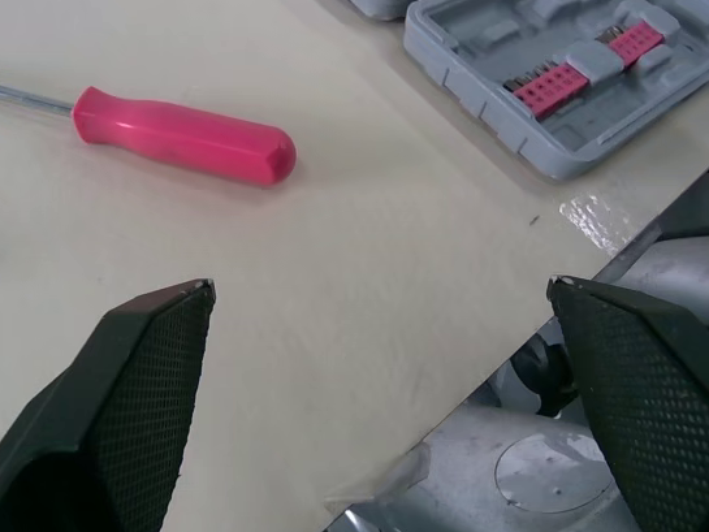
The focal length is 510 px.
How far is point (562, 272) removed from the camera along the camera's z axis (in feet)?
0.707

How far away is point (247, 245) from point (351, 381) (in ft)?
0.214

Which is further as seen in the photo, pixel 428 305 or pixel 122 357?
pixel 428 305

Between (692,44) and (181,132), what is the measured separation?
30.3 cm

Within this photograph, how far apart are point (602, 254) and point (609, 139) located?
0.172 feet

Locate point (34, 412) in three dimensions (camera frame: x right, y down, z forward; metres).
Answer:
(-0.038, 0.018, 0.060)

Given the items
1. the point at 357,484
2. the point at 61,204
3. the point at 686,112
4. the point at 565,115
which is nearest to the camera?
the point at 357,484

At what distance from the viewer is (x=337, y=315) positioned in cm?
18.9

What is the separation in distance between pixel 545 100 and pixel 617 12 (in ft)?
0.374

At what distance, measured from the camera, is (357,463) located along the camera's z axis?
164mm

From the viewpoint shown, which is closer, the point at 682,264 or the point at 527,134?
the point at 527,134

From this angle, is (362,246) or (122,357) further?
(362,246)

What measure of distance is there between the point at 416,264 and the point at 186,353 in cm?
13.0

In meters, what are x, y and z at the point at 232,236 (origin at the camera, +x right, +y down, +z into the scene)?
(-0.047, -0.011, 0.197)

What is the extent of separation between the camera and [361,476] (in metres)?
0.163

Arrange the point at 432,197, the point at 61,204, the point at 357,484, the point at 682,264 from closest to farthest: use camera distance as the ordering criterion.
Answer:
the point at 357,484, the point at 61,204, the point at 432,197, the point at 682,264

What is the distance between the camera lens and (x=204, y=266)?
0.619 ft

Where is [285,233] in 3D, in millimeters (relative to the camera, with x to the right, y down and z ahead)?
(-27, -13, 202)

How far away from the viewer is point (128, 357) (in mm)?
66

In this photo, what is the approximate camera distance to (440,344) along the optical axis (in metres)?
0.191

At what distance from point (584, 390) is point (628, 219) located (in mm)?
174

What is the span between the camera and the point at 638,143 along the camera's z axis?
0.860ft

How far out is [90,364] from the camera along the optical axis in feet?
0.214
